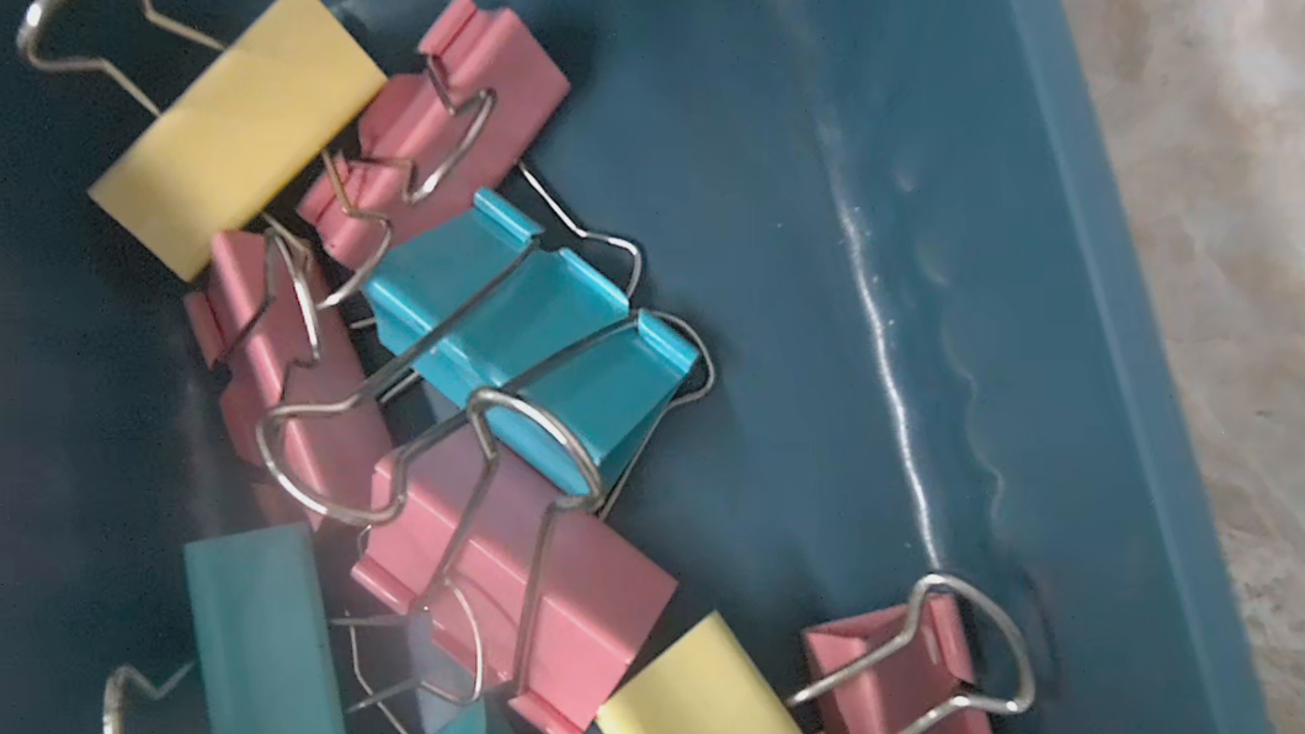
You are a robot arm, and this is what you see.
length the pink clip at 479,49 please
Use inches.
2.0
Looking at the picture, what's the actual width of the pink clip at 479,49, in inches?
1.0
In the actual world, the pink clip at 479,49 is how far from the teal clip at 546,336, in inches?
2.0
